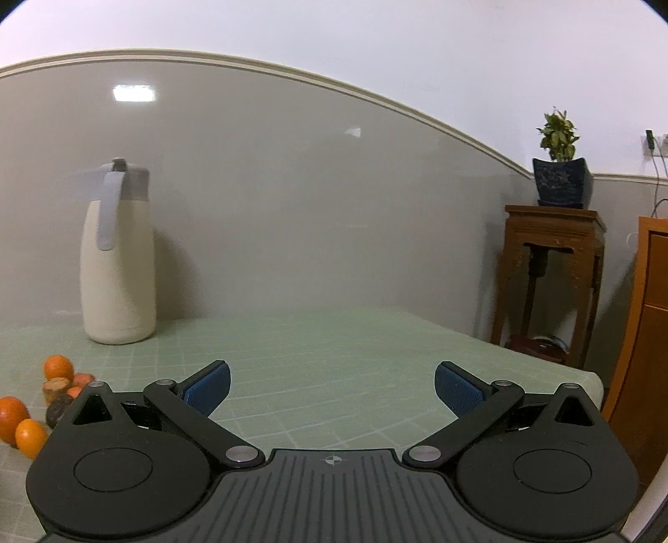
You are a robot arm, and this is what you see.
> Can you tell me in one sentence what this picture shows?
A black two-fingered gripper with blue pads faces a table with a pale green checked cover, holding a cream jug and some fruit, with a potted plant on a wooden stand in the background.
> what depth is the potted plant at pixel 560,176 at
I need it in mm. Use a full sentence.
From the viewpoint of this photo, the potted plant at pixel 560,176 is 750 millimeters away.
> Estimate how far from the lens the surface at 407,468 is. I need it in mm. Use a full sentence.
The camera is separated from the surface at 407,468 by 53 millimeters.
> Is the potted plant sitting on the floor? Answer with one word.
No
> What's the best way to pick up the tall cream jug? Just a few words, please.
By its grey handle, keeping it upright.
